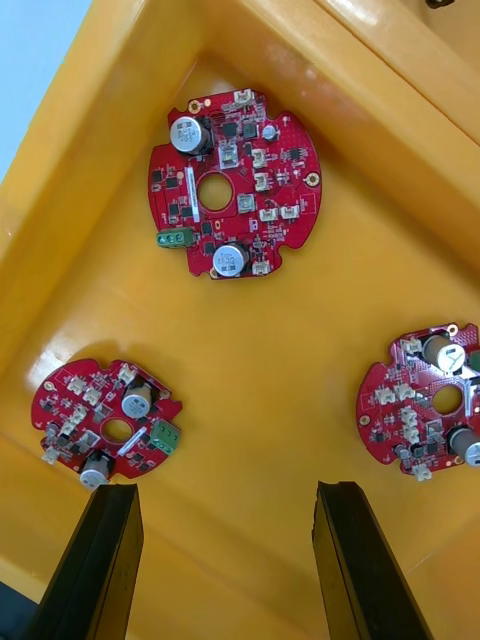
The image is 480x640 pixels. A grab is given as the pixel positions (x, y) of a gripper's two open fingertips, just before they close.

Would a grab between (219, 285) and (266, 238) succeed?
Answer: Yes

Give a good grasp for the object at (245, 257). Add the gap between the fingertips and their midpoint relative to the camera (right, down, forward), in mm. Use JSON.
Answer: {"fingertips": [[221, 291], [265, 235]], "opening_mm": 38, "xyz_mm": [6, -24, 206]}

